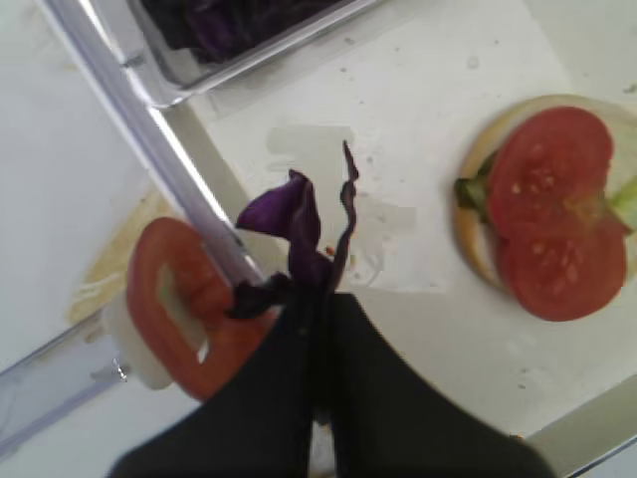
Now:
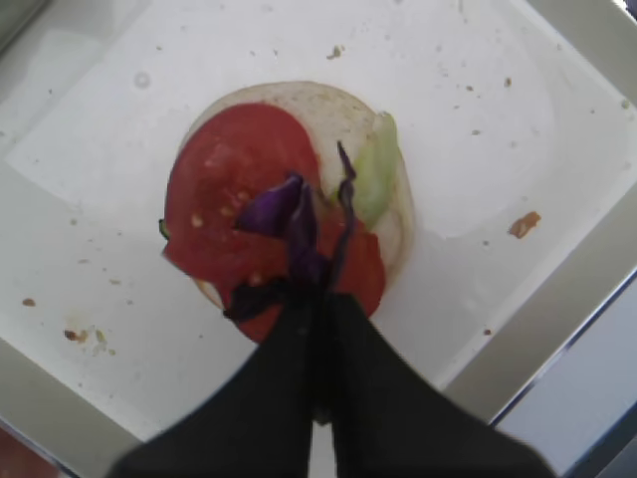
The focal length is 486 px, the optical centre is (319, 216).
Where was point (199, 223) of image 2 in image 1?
[517, 191]
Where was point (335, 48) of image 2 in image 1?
[633, 85]
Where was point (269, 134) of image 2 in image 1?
[587, 138]
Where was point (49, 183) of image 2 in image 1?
[363, 121]
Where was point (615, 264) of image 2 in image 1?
out of view
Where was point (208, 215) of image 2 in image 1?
[524, 187]
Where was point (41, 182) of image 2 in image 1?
[357, 119]
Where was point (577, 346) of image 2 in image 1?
out of view
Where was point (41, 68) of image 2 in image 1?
[395, 27]
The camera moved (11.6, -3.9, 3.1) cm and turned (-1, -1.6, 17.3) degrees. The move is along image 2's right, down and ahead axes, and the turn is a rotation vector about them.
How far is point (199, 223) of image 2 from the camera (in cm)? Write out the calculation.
Match in image 1: (517, 191)
Lens distortion: small
Without the rotation = (517, 191) rotated by (1, 1.6, -17.3) degrees = (515, 122)
Disparity in x = 515 - 199 = 316 px
Pixels from centre = 515 - 319 = 196 px
Depth = (focal length × move right - pixels from centre × move ahead) / disparity = (486 × 11.6 - 196 × 3.1) / 316 = (5637.6 - 607.6) / 316 = 5030 / 316 = 15.9 cm
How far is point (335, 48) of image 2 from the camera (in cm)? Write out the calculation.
Match in image 1: (633, 85)
Lens distortion: small
Without the rotation = (633, 85) rotated by (1, 1.6, -17.3) degrees = (598, -18)
Disparity in x = 598 - 335 = 263 px
Pixels from centre = 598 - 319 = 279 px
Depth = (focal length × move right - pixels from centre × move ahead) / disparity = (486 × 11.6 - 279 × 3.1) / 263 = (5637.6 - 864.9) / 263 = 4772.7 / 263 = 18.1 cm
